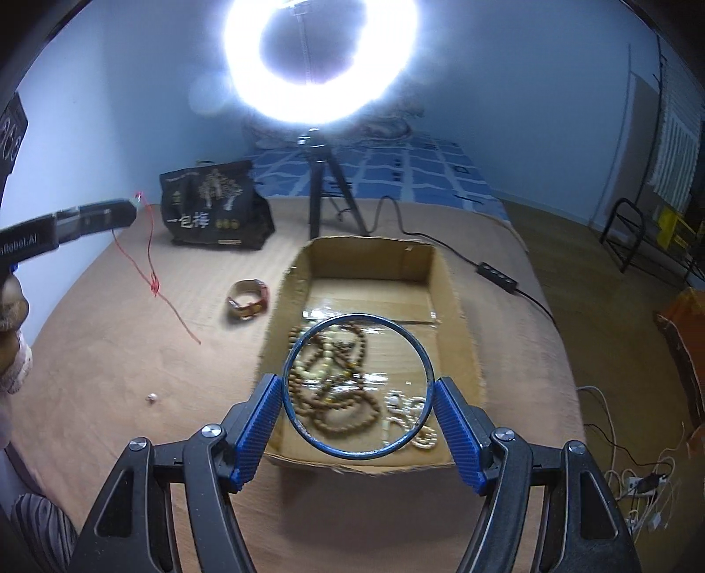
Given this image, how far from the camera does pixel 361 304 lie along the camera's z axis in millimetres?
330

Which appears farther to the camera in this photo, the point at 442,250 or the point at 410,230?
the point at 410,230

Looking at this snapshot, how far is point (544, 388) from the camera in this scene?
25.1cm

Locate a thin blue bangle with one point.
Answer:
(358, 453)

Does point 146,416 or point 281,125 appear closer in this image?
point 146,416

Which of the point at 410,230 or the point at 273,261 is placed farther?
the point at 410,230

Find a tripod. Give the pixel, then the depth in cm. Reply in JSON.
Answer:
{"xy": [319, 193], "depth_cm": 37.2}

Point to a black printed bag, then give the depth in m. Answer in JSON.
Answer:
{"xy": [216, 207], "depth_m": 0.403}

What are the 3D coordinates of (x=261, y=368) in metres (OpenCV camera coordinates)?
(-0.075, 0.050, 0.207)

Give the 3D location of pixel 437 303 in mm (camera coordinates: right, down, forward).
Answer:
(98, -4, 311)

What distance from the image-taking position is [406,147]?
101.3cm

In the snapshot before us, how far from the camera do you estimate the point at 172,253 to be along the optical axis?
17.26 inches

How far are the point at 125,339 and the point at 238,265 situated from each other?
22.2 centimetres

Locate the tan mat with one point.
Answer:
[110, 352]

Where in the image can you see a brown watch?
[248, 299]

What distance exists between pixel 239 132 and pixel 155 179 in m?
0.522

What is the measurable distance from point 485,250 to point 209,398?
0.481 m

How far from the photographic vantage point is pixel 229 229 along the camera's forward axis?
414 millimetres

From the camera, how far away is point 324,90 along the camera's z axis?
0.875 ft

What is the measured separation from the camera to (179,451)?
0.204 ft

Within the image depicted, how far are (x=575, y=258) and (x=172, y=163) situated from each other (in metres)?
1.831

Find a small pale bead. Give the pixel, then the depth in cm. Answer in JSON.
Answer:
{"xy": [150, 398], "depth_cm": 23.5}

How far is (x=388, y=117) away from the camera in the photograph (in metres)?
0.885
